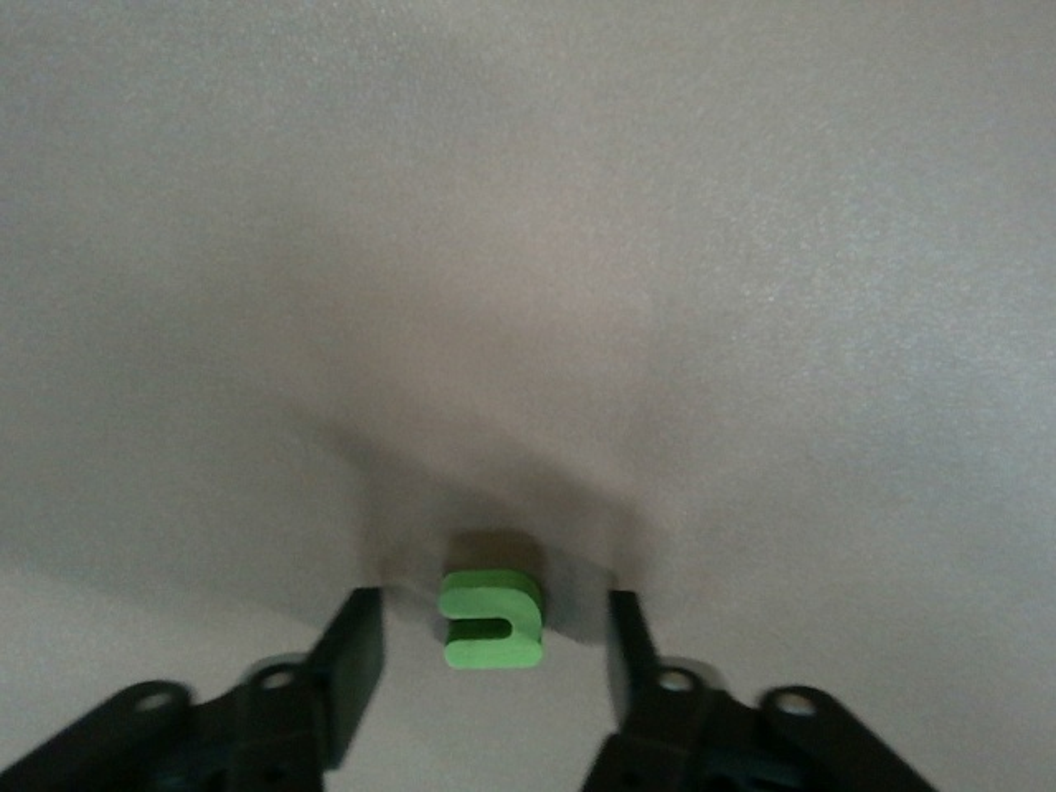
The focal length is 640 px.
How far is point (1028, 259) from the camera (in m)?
0.13
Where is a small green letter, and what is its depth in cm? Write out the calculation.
Position in the image: (492, 606)
Endpoints: (490, 570), (490, 667)
Size in the image = 667 - 570 = 97 px
Physical size ≈ 2.4 cm
Distance = focal length · physical size / size in the image = 640 · 2.4 / 97 = 15.8 cm
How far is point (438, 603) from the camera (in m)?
0.15
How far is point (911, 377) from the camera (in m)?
0.14
